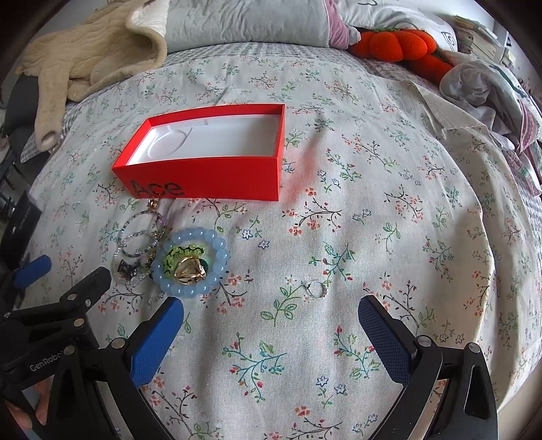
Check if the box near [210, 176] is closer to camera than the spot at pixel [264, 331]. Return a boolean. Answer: False
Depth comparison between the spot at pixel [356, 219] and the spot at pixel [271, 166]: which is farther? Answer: The spot at pixel [356, 219]
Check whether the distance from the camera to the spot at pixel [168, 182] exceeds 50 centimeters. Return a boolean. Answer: False
